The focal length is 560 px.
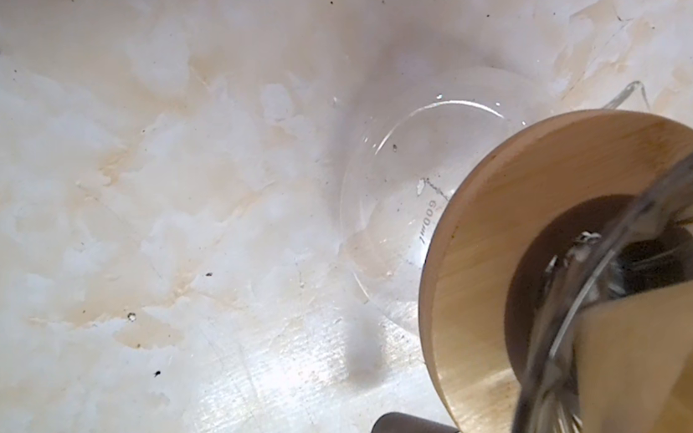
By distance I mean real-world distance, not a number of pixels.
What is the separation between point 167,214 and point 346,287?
0.288 feet

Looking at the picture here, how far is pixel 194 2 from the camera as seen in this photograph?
0.23 meters

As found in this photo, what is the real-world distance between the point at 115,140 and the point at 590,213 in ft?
0.62

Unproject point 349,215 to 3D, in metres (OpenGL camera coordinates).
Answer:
(0.001, 0.002, -0.263)

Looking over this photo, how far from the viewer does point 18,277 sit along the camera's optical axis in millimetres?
243

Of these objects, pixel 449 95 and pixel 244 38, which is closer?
pixel 244 38

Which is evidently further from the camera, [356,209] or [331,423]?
[331,423]

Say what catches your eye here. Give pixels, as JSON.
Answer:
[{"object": "clear glass dripper", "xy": [555, 423]}]

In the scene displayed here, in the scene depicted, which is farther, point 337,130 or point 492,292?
point 337,130

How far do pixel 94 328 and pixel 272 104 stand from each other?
12.2cm

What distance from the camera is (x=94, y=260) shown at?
247mm

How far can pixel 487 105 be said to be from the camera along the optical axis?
26.3cm

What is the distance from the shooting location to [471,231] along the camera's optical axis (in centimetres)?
14.3

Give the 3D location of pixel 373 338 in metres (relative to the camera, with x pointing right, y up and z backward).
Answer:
(0.013, -0.054, -0.277)

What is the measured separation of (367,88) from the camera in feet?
0.82

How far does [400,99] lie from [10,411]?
0.22 metres

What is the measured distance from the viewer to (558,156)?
142mm

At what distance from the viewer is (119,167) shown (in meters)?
0.24
